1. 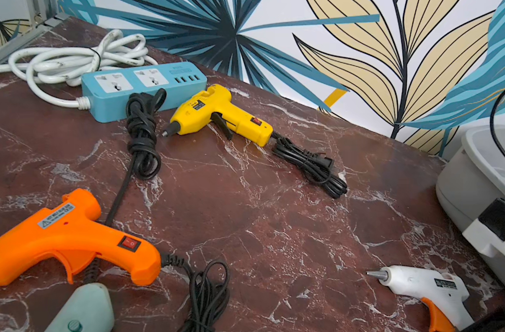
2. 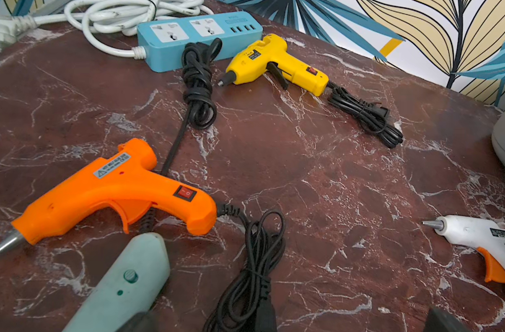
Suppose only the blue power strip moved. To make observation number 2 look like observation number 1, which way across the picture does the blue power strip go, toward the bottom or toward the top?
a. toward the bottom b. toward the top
a. toward the bottom
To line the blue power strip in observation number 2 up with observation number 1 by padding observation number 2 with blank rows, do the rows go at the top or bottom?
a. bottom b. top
b. top
